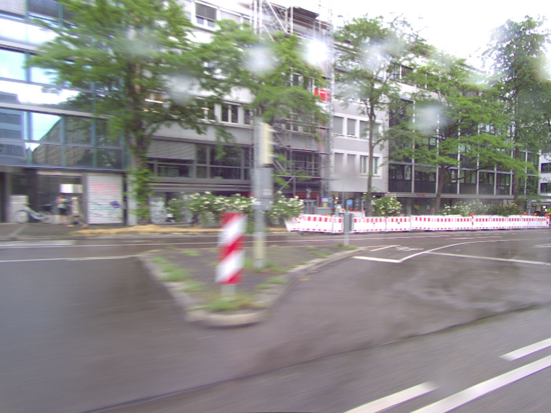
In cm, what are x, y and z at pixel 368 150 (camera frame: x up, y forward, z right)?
(409, 2590, 718)

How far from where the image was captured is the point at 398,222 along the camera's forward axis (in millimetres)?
23843

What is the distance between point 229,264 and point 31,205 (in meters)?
19.1

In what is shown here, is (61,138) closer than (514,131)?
Yes

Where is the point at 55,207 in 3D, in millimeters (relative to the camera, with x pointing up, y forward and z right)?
(-94, 23791, -15204)

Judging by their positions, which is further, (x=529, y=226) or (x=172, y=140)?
(x=529, y=226)

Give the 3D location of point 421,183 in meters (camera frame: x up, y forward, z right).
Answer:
(2.33, 36.20, 15.77)

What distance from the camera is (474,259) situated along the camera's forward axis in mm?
10572

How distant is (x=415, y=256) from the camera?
10892 mm

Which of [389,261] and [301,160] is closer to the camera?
[389,261]

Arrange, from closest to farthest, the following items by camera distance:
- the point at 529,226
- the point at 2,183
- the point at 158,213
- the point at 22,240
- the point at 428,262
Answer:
the point at 428,262 → the point at 22,240 → the point at 2,183 → the point at 158,213 → the point at 529,226

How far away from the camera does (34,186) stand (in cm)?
1922

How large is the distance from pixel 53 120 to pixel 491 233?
33842 mm

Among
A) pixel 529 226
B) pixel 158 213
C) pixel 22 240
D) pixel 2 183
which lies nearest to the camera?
pixel 22 240

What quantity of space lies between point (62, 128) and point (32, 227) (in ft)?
19.1

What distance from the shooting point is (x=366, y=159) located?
31.8m

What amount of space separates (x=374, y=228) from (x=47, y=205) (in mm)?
19932

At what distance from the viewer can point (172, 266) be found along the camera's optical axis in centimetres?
704

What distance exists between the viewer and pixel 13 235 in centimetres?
1445

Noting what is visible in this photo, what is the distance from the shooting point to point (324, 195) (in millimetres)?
24596

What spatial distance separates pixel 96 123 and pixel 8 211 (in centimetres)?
671

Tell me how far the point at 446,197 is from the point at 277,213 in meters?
27.8

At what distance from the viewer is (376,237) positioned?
899 inches
